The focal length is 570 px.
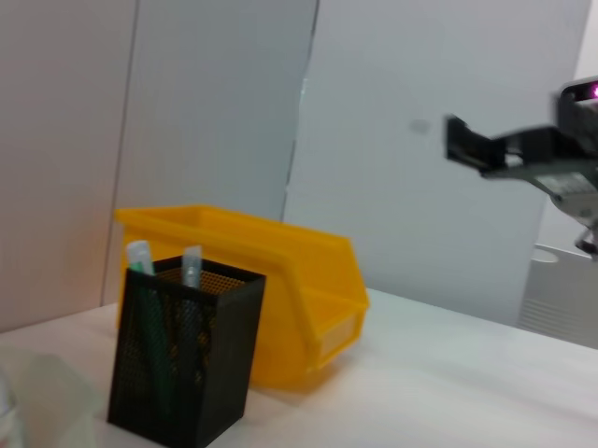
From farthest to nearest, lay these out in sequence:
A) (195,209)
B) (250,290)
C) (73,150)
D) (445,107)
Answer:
(445,107) → (195,209) → (73,150) → (250,290)

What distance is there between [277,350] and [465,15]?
0.625 meters

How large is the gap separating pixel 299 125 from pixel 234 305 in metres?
0.623

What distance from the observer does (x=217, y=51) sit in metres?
0.708

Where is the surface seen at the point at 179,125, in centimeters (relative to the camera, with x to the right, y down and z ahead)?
(-13.3, -11.9, 67.1)

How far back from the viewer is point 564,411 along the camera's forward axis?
1.771ft

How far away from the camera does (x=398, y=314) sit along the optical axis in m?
0.777

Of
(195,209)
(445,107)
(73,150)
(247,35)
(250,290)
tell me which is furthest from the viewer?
(445,107)

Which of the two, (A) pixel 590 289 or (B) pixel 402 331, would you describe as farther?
(A) pixel 590 289

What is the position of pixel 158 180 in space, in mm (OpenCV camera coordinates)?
(-155, -53, 658)

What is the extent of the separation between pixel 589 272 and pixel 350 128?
1.036m

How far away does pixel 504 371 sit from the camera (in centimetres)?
61.8

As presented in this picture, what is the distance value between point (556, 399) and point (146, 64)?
53.5 cm

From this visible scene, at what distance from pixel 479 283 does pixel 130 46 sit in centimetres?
61.3

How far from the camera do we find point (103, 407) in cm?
41.2

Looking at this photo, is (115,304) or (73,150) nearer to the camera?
(73,150)

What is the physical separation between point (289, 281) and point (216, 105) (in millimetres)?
353

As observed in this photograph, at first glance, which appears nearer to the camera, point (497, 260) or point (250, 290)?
point (250, 290)

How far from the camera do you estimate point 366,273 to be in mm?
946

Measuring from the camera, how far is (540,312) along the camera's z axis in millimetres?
1691

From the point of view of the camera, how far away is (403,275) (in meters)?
0.926

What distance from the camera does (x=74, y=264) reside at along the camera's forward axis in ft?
1.871

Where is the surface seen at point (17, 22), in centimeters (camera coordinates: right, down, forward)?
(-22.0, -16.3, 45.9)
